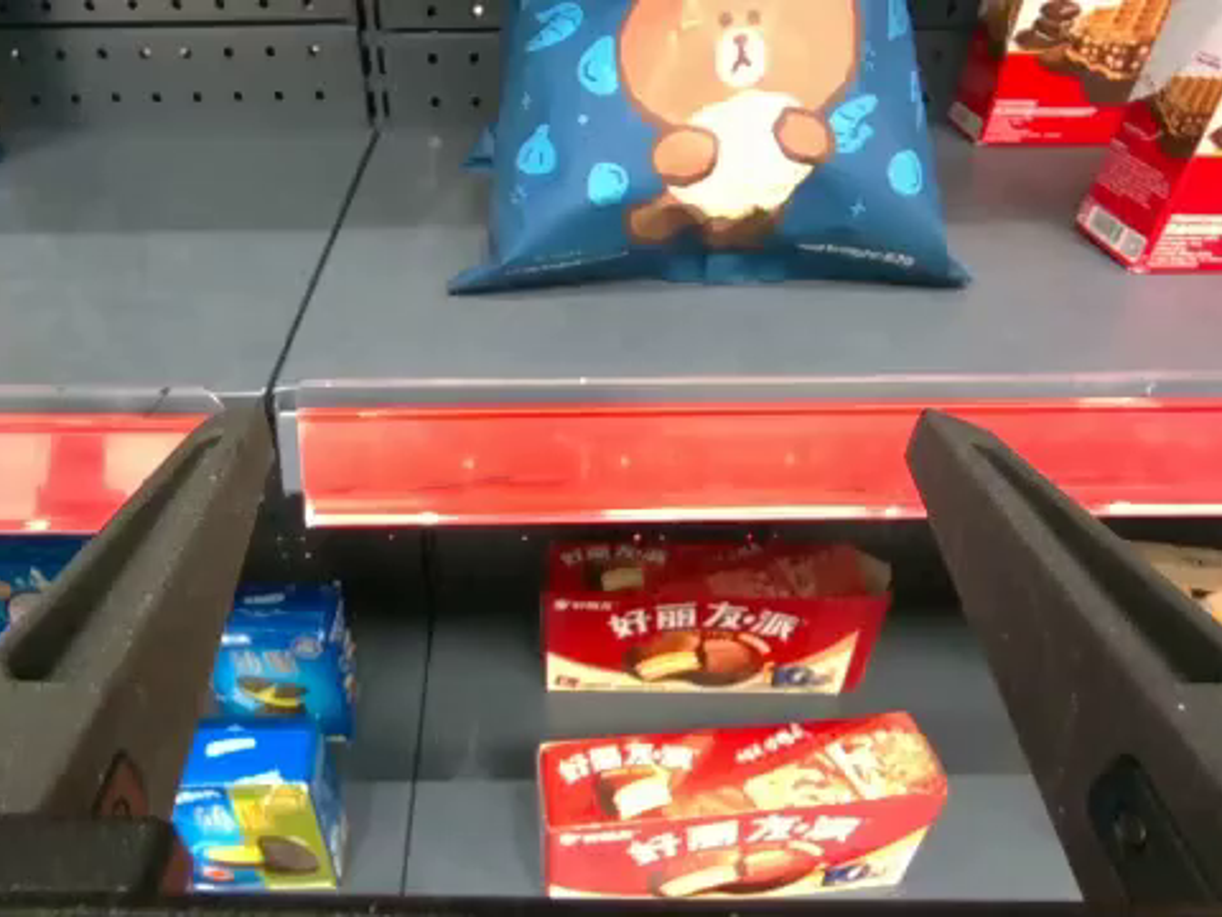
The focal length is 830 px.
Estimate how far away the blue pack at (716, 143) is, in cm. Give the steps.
True size ≈ 16.9 cm
Edges: (493, 146), (931, 141)
Size in pixels = √((931 − 493)² + (146 − 141)²) = 438 px
Depth = focal length × true size / size in pixels = 830 × 16.9 / 438 = 32.0 cm
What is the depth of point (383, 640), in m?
0.72
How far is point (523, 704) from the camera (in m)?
0.67
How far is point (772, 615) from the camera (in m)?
0.63
